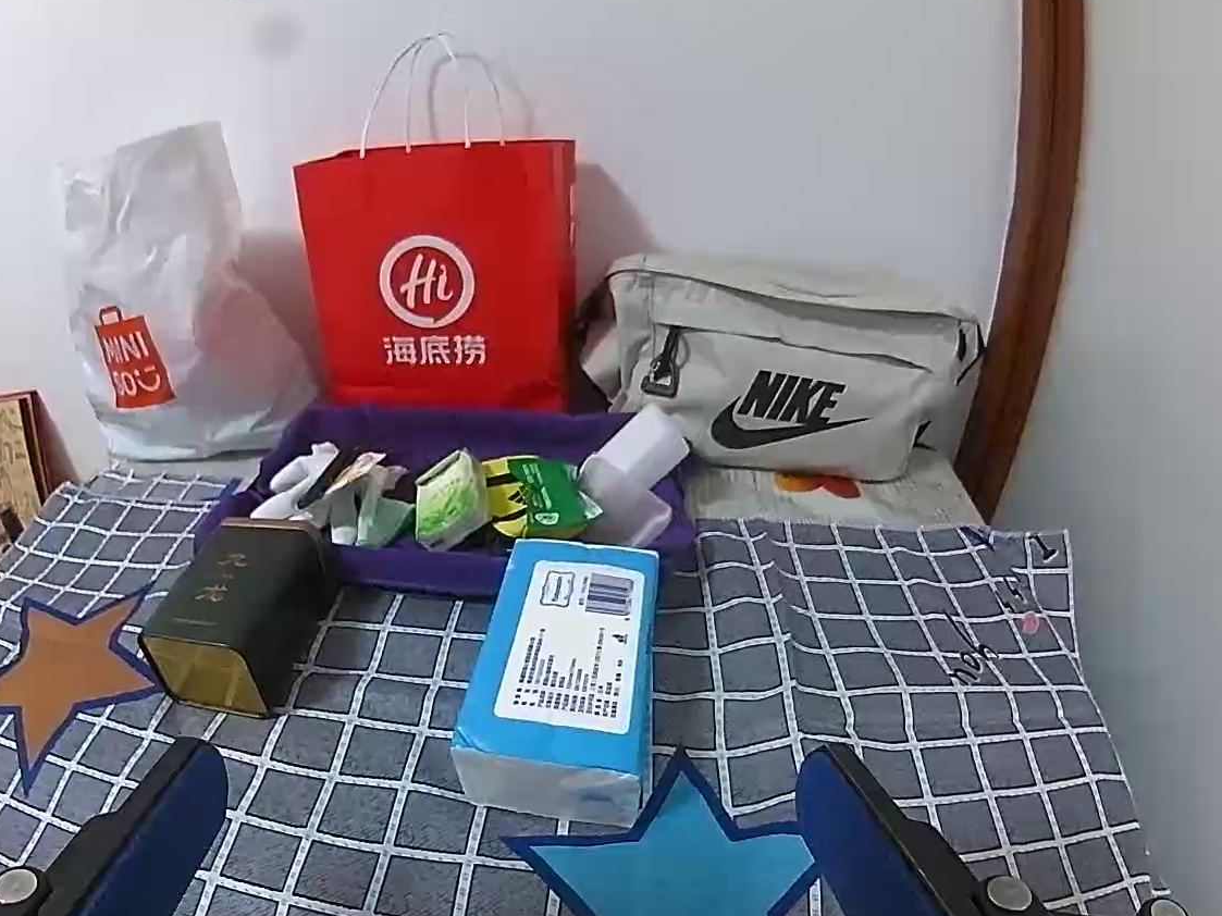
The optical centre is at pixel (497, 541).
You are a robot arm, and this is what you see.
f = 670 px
Tell me the coordinates of the blue tissue pack in the camera's frame of reference, where the axes are x right, y down, z forward, in inches. Answer: 0.7, 3.3, 11.8
Suppose the camera sits at the origin with axes x right, y down, z forward. Where, in inches, is the grey Nike pouch? Answer: 8.7, -6.3, 20.6
